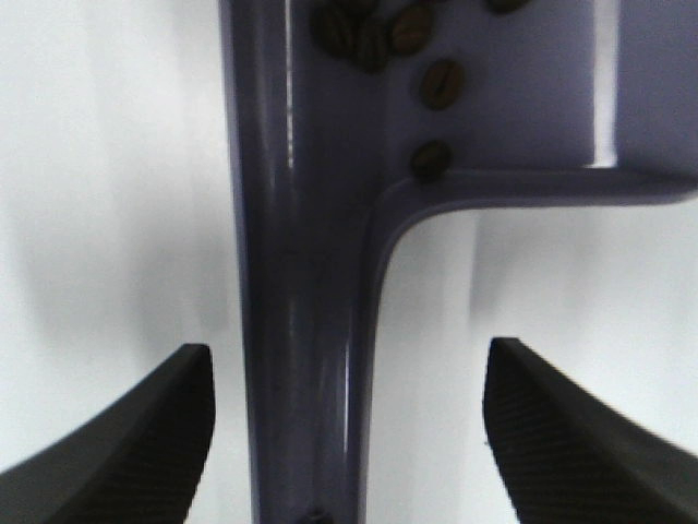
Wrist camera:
Q1. From the wrist camera's point of view, how high or low is the dustpan handle at x=300, y=329 relative to the gripper's aim?
A1. Roughly 0.1 centimeters up.

Q2. Estimate how much forward motion is left before the fingertips draw level with the dustpan handle at x=300, y=329.
A2. Roughly 2.0 centimeters ahead of the tips.

Q3. to reach the dustpan handle at x=300, y=329 do the jaws go right? Reply YES or NO.
A3. NO

